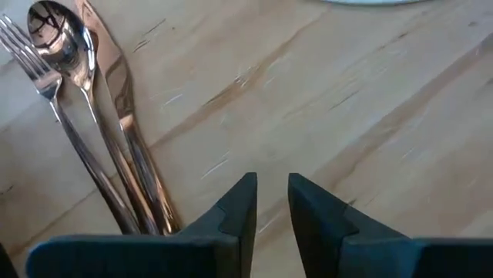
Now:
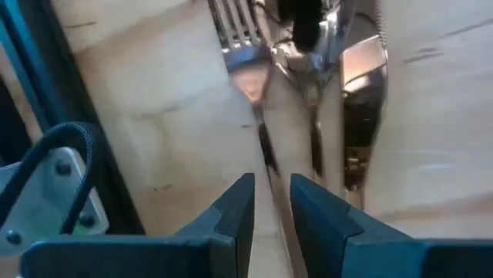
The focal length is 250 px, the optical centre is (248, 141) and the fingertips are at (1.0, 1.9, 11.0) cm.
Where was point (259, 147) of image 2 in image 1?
[64, 132]
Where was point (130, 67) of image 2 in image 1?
out of view
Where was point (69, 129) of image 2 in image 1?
out of view
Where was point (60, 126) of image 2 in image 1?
out of view
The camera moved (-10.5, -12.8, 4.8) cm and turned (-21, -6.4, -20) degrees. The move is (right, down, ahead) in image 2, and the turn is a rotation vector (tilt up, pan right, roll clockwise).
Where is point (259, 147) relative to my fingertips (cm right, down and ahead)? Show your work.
Same point in image 1: (64, 132)
Lens distortion: small
Without the rotation = (64, 132) rotated by (21, 6.4, 20) degrees = (114, -23)
Shift in y = -23 − 147 = -170 px
Pixels from centre = -23 − 141 = -164 px
Depth = (focal length × move down − pixels from centre × move ahead) ÷ shift = (250 × (-12.8) − (-164) × 4.8) ÷ (-170) = (-3200 − (-787.2)) ÷ (-170) = -2412.8 ÷ (-170) = 14.2 cm
Right of the camera = (x − centre x) × depth ÷ focal length = (259 − 248) × 14.2 ÷ 250 = 0.6 cm
Down from the camera = (y − centre y) × depth ÷ focal length = (147 − 141) × 14.2 ÷ 250 = 0.3 cm
From the fingertips = (right, down, depth) − fingertips = (0.6, 0.3, 14.2) − (1.0, 1.9, 11.0) = (-0.4, -1.6, 3.2) cm
If I closed now, would that point be between the fingertips? no
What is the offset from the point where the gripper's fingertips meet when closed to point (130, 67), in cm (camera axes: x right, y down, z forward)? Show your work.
Same point in image 1: out of view, so can't triangulate
Depth ≈ 14.3 cm
Right of the camera = (x − centre x) × depth ÷ focal length = (130 − 248) × 14.3 ÷ 250 = -6.7 cm
Down from the camera = (y − centre y) × depth ÷ focal length = (67 − 141) × 14.3 ÷ 250 = -4.2 cm
From the fingertips = (right, down, depth) − fingertips = (-6.7, -4.2, 14.3) − (1.0, 1.9, 11.0) = (-7.7, -6.1, 3.3) cm
If I closed now, would that point be between the fingertips? no
